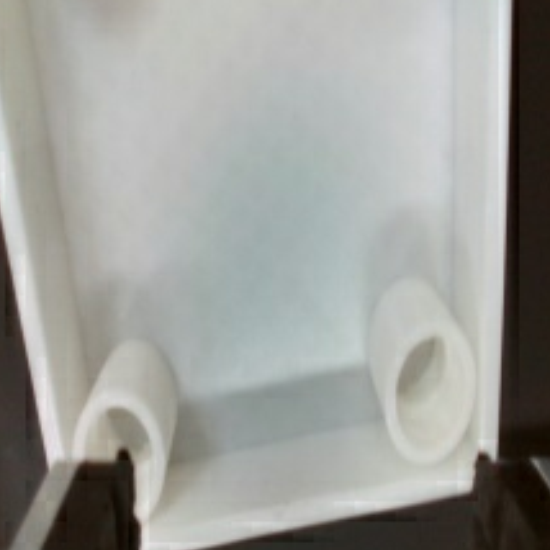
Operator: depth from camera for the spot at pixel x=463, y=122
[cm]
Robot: 15.4
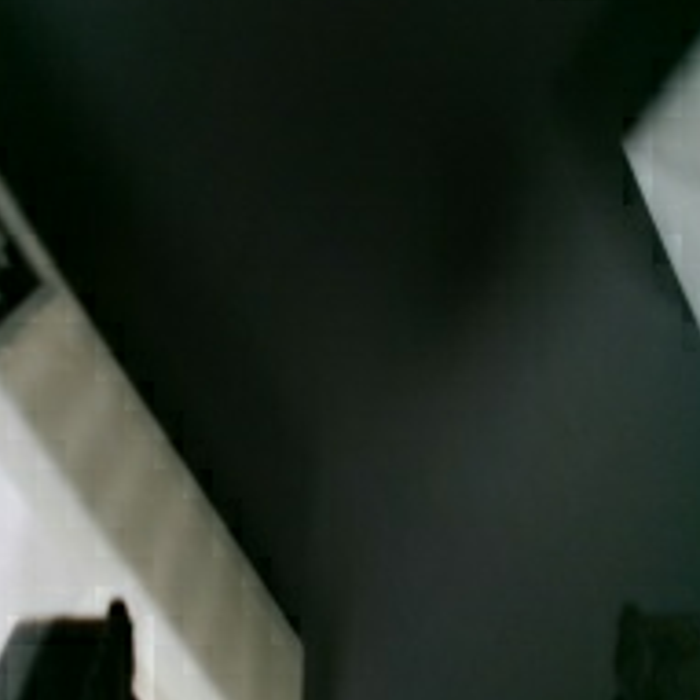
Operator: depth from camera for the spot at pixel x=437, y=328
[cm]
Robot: 12.6
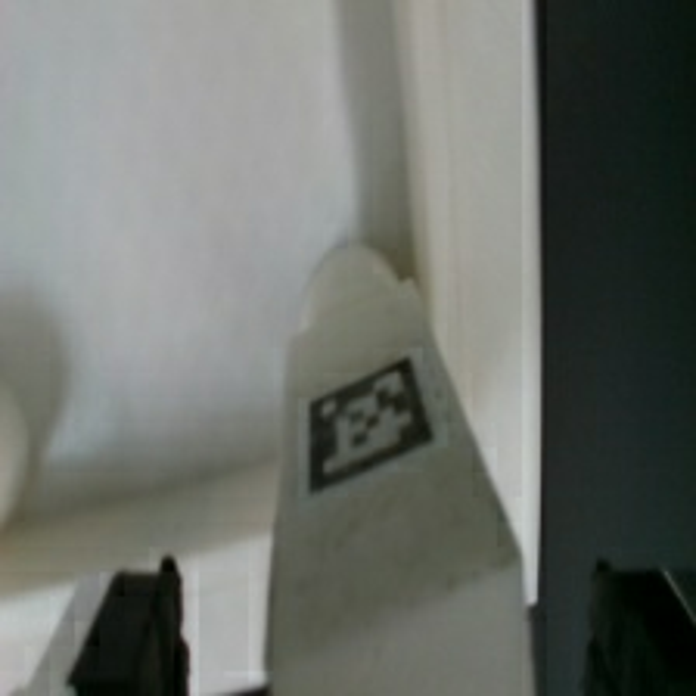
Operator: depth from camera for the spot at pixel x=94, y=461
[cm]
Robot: 15.0
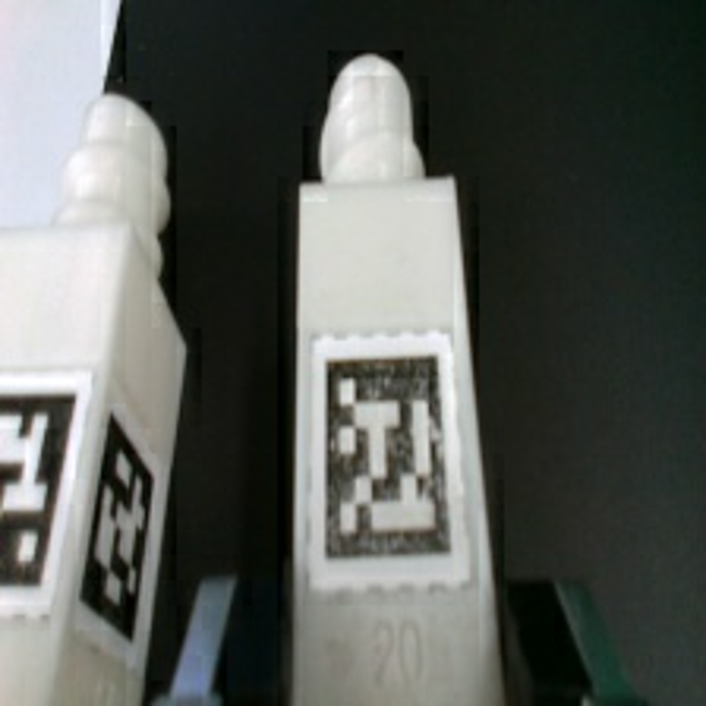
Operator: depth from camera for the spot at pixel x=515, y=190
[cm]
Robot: 13.3
